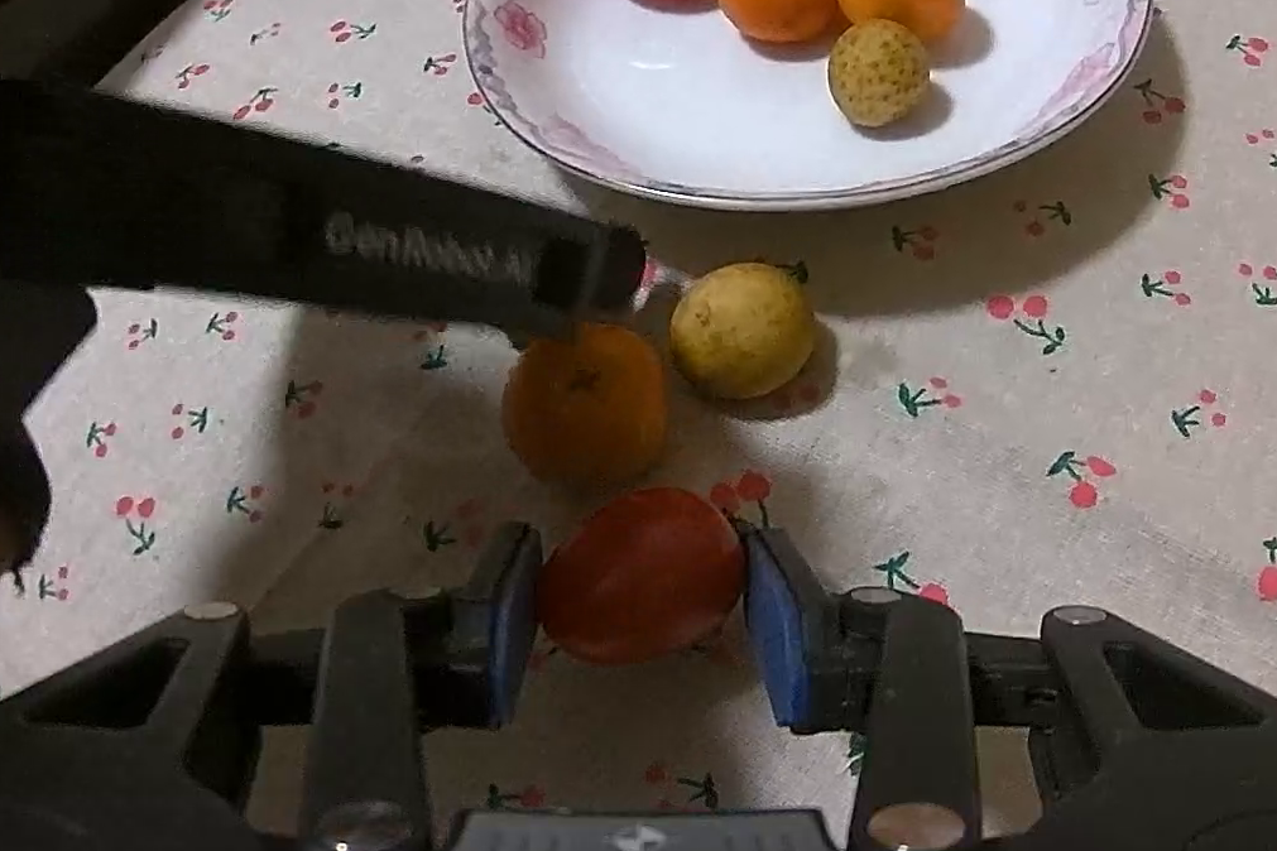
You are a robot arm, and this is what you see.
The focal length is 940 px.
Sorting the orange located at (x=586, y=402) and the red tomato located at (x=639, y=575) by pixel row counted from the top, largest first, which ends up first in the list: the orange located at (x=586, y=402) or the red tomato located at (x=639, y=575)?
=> The red tomato
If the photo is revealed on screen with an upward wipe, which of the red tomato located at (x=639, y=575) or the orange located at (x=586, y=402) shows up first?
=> The red tomato
